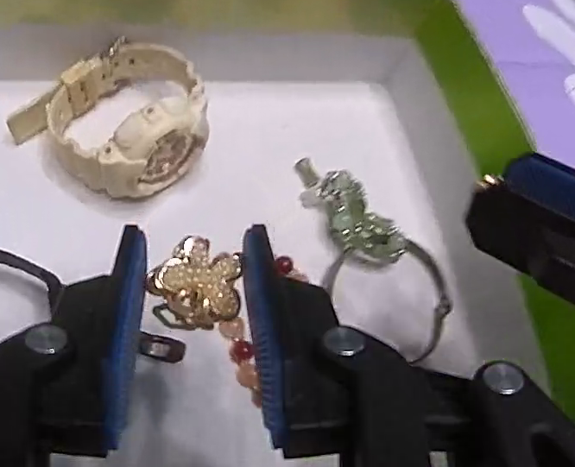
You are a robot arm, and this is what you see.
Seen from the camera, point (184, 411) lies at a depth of 18.2 centimetres.
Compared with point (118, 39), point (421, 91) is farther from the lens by 5.4 centimetres.
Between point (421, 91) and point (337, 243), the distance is 9.0 centimetres.
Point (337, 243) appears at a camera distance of 22.8 centimetres.
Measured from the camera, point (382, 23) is 23.4 centimetres away.
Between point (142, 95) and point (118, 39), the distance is 3.2 centimetres.
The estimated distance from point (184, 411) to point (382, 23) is 18.8 centimetres.
